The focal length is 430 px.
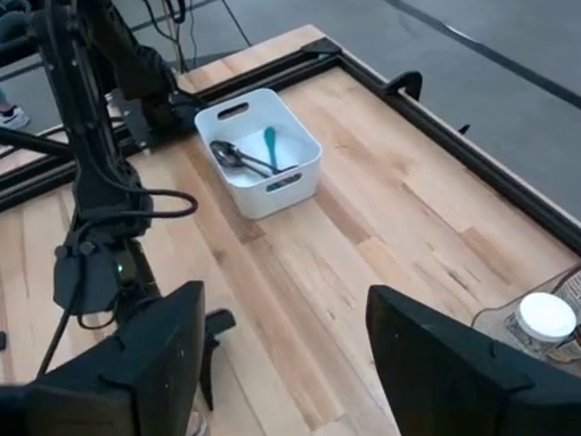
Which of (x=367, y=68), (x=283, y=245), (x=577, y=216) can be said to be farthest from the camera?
(x=577, y=216)

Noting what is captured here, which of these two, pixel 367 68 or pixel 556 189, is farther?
pixel 556 189

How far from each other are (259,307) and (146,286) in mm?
165

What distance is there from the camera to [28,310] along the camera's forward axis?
575 mm

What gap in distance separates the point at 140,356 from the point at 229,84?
33.66 inches

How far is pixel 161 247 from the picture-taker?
630mm

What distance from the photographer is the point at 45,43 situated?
38.1 cm

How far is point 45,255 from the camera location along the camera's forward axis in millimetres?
635

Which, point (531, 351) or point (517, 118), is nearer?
point (531, 351)

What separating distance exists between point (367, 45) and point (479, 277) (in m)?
2.23

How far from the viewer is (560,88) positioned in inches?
85.98

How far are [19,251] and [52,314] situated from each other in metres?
0.15

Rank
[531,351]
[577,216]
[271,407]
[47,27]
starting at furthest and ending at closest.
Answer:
[577,216] > [271,407] > [531,351] > [47,27]

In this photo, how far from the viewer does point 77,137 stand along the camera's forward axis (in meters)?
0.41

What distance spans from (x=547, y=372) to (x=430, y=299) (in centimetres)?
51.2

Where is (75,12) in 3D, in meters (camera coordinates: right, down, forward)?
(-0.199, -0.190, 0.383)

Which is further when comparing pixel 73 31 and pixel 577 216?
pixel 577 216

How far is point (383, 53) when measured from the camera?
2467 mm

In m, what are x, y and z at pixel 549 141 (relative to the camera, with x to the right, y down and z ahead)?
(1.102, -0.326, 1.965)

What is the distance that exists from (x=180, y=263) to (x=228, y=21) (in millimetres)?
2609

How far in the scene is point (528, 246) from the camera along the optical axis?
1.947 feet

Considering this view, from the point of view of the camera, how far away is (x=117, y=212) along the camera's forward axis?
1.385 ft

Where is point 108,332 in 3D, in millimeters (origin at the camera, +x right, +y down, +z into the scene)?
(-242, 152, 547)
